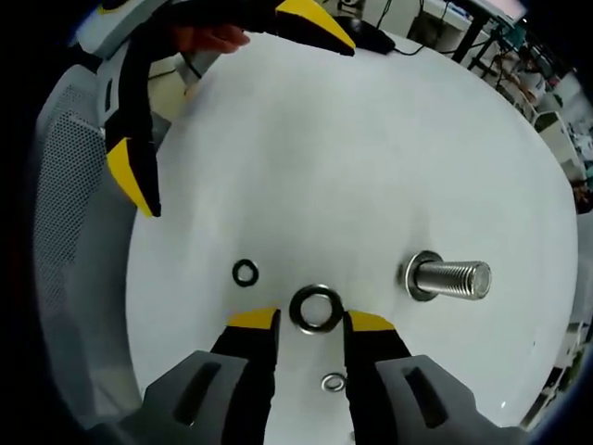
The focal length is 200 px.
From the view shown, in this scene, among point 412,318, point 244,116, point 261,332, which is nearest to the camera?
point 261,332

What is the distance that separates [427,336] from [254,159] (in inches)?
7.72

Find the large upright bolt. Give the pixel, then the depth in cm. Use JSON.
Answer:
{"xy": [449, 279], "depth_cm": 7.6}

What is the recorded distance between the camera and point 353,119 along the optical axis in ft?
0.477

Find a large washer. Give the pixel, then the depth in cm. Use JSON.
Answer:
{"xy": [295, 311], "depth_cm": 12.2}

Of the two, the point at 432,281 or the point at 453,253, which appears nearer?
the point at 432,281

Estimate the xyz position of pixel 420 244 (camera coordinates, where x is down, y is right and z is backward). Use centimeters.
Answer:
(1.3, 8.7, -12.8)

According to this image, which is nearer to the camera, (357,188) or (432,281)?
(432,281)

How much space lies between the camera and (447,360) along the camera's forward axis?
0.361ft

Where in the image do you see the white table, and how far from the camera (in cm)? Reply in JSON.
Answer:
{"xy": [371, 139], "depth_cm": 14.2}

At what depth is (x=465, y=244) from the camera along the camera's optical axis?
12.7 cm

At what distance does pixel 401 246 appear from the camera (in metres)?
0.128

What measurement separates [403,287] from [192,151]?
202mm

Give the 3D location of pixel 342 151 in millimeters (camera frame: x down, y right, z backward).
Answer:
(-57, 29, -140)

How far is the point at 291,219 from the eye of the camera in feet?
0.434

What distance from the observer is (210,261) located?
128mm

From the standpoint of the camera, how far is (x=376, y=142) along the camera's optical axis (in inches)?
5.57

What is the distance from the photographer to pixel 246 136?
5.65 inches

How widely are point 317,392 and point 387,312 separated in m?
0.083

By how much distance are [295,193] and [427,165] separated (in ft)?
0.380
